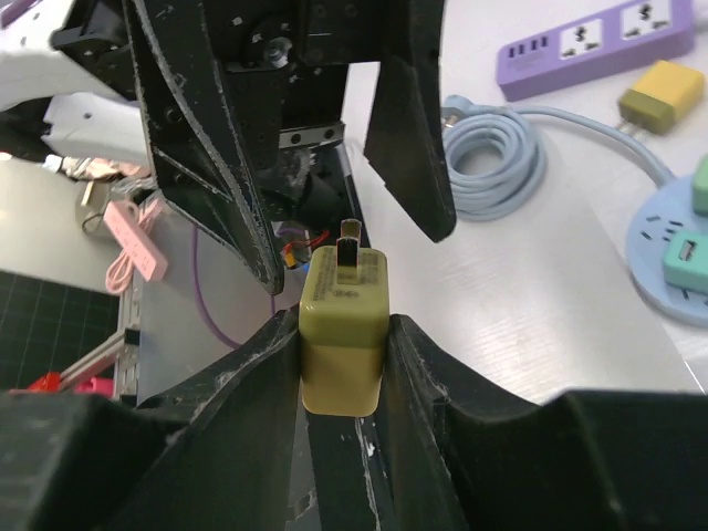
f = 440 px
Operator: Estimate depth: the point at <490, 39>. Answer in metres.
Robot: 0.493 metres
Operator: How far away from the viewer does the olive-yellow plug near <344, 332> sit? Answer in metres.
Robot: 0.126 metres
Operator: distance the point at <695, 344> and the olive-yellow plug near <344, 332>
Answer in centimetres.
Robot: 29.6 centimetres
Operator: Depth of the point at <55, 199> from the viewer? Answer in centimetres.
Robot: 226.9 centimetres
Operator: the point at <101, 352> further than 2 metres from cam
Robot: Nope
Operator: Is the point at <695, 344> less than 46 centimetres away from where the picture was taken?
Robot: Yep
